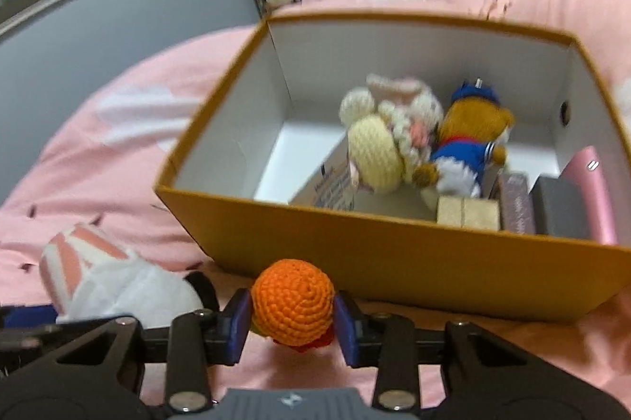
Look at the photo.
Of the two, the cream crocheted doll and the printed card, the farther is the cream crocheted doll.
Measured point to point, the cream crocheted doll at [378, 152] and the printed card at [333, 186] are 62 millimeters apart.
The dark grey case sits 177 millimeters from the camera.
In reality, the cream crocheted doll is 63 millimeters wide.
